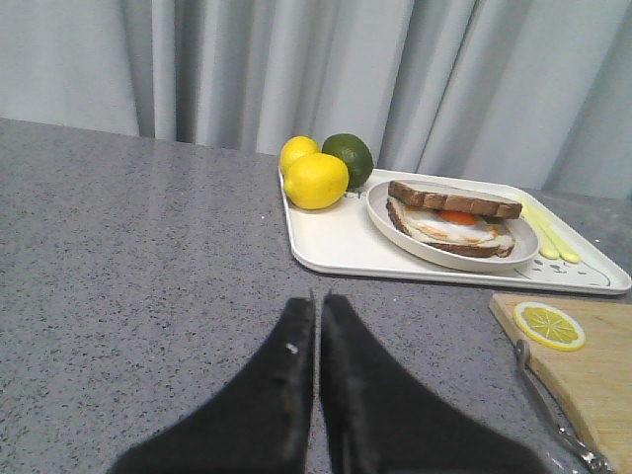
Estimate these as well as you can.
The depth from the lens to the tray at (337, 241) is 511 mm.
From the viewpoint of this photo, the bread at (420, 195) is 519 mm away.
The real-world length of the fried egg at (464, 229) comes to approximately 106 mm.
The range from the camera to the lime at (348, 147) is 613 mm.
